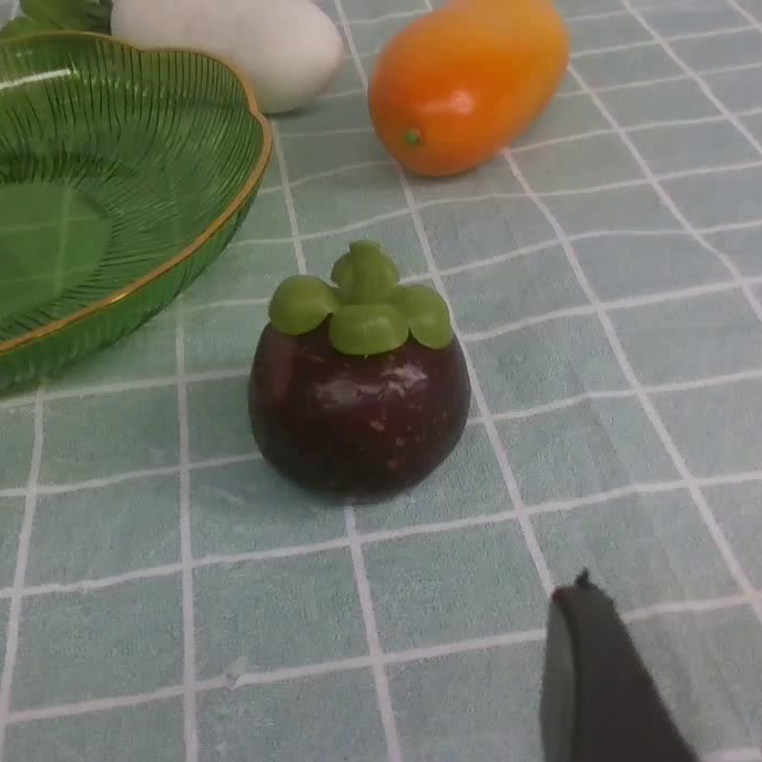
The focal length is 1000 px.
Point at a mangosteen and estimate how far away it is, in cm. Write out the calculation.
Pixel: (358, 400)
Edge pixels: (322, 279), (389, 494)
Size in the image = √((389 - 322)² + (494 - 279)²) = 225 px
Real size ≈ 6.1 cm
Distance = focal length · real size / size in the image = 1000 · 6.1 / 225 = 27.1 cm
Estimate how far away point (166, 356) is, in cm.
35.4
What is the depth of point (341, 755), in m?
0.238
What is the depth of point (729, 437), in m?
0.295
